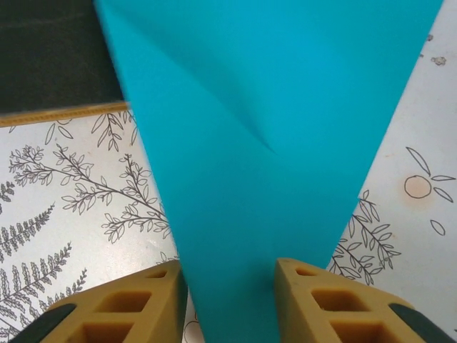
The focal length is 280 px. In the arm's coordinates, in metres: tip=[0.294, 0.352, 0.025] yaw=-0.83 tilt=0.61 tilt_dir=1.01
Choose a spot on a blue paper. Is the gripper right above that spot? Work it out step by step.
Blue paper: pixel (264, 100)
Going straight down, the gripper lands at: (231, 272)
Error right in the image ≈ 0.012 m
Error up in the image ≈ 0.058 m
Image right, in the arm's axes = (cos(yaw), sin(yaw)) = (cos(-0.83), sin(-0.83)) = (0.675, -0.738)
Image up, in the arm's axes = (-sin(yaw), cos(yaw)) = (0.738, 0.675)
Move = error right · image right + error up · image up = 0.012 · (0.675, -0.738) + 0.058 · (0.738, 0.675) = (0.051, 0.030) m
Goal = tip + move = (0.294, 0.352) + (0.051, 0.030) = (0.345, 0.382) m
Distance to move = √(0.051² + 0.030²) = 0.059 m
Lined up (within 0.02 m)? 0.059 ≥ 0.02, so no
